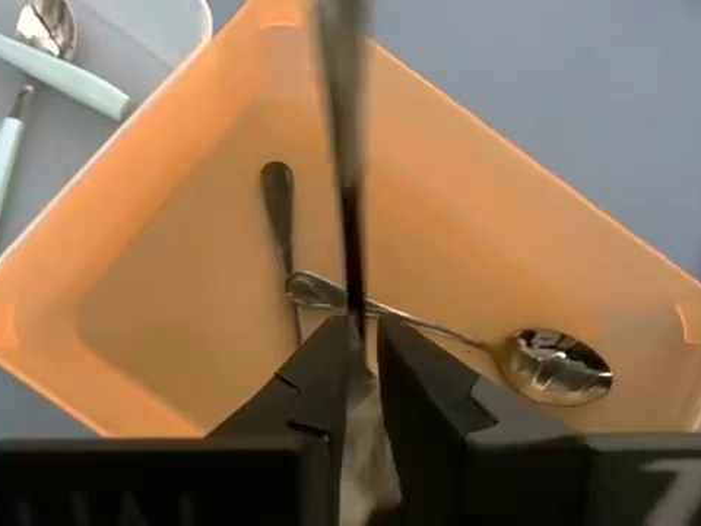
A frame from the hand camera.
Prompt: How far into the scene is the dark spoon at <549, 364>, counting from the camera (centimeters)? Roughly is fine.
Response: 24 centimeters

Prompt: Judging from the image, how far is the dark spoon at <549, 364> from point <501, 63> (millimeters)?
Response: 180 millimeters

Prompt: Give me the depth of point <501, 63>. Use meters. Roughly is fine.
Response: 0.29 meters

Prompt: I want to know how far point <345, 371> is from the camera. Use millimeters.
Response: 77 millimeters

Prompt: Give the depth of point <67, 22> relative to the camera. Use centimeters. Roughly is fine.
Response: 23 centimeters

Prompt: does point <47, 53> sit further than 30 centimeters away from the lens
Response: no

